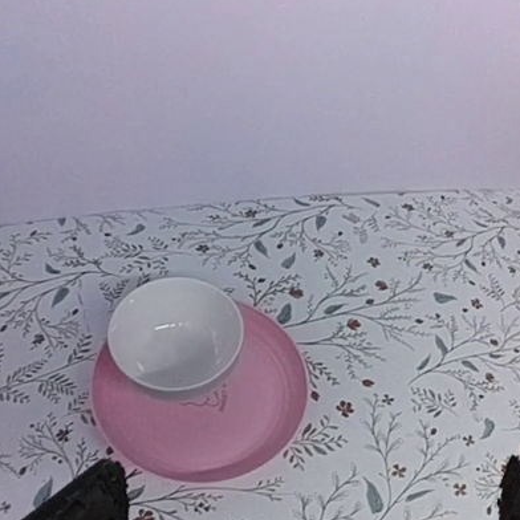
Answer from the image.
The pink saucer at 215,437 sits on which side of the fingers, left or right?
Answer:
left
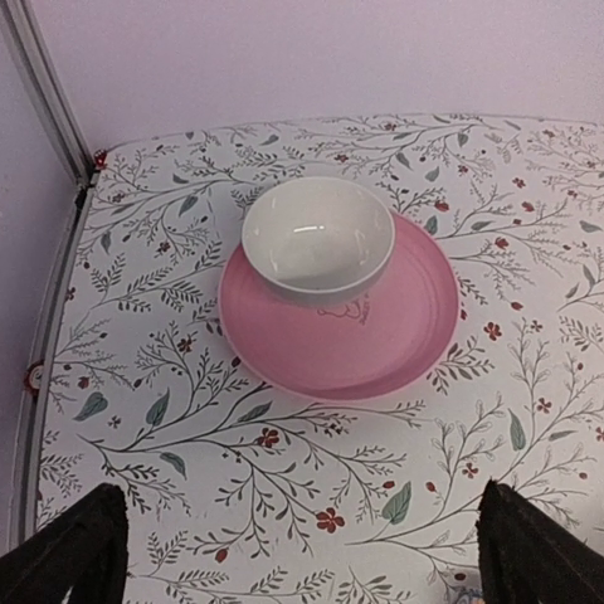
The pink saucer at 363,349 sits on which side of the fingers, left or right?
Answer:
right
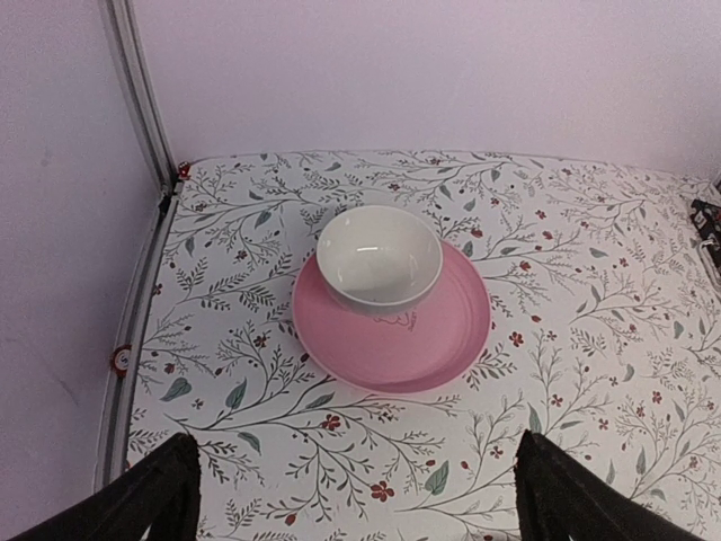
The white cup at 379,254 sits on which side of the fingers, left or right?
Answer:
right
